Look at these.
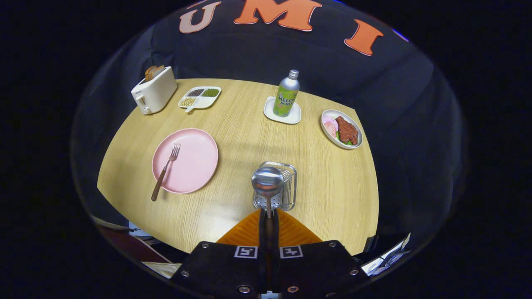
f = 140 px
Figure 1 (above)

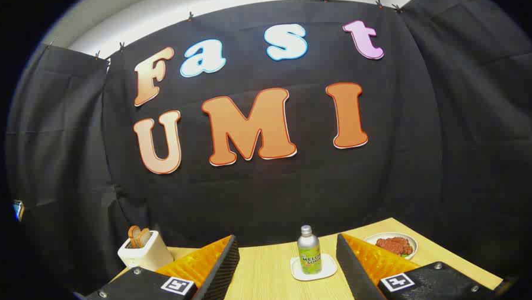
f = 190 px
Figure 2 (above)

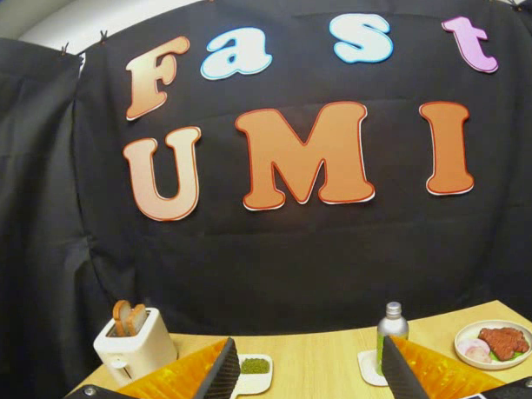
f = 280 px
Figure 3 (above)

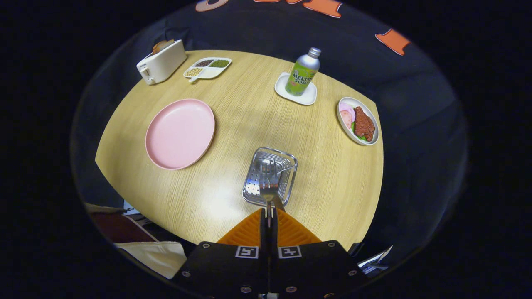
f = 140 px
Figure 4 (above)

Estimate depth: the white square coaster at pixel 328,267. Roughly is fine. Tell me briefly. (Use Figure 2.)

Looks like 45 centimeters.

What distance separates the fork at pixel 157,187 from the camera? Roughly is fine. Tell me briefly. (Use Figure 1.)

Approximately 23 centimeters.

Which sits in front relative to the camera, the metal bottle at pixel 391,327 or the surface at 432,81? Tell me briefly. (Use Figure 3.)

The metal bottle at pixel 391,327, it seems.

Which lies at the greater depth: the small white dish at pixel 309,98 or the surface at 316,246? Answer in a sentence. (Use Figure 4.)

I'd go with the small white dish at pixel 309,98.

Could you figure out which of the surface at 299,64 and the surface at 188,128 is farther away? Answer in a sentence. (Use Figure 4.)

The surface at 188,128 lies farther out.

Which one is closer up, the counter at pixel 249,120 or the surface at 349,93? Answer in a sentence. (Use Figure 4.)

The counter at pixel 249,120 is nearer.

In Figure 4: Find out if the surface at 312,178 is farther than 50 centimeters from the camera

No.

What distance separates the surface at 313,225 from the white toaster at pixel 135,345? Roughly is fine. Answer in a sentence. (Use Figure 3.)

It comes to 55 centimeters.

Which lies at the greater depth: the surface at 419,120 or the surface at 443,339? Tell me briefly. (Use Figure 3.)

The surface at 419,120.

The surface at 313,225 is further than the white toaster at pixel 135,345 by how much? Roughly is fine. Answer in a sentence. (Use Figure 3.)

The surface at 313,225 is 33 centimeters farther back.

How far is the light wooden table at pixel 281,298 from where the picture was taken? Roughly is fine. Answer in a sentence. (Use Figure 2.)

It's 35 centimeters away.

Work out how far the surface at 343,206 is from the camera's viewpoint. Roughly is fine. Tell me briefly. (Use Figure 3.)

Roughly 74 centimeters from the viewpoint.

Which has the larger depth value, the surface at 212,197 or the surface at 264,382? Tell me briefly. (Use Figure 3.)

Farther: the surface at 212,197

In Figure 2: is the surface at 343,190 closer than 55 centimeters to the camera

No.

